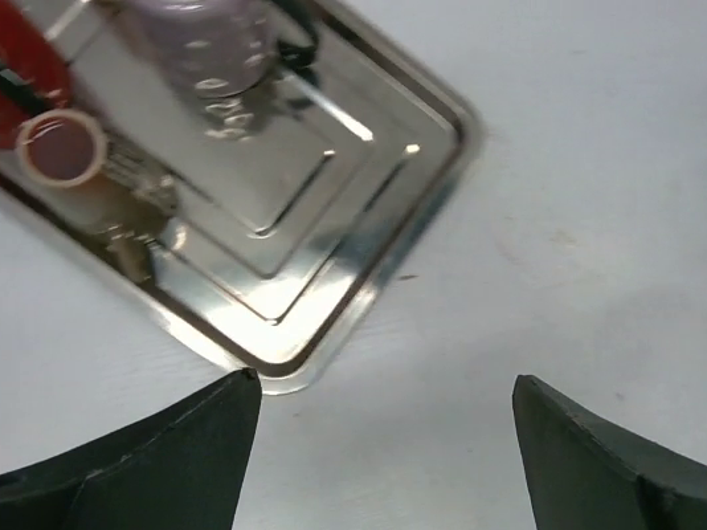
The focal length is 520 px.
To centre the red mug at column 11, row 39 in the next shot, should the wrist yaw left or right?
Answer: left
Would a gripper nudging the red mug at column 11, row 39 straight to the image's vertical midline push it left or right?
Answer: right
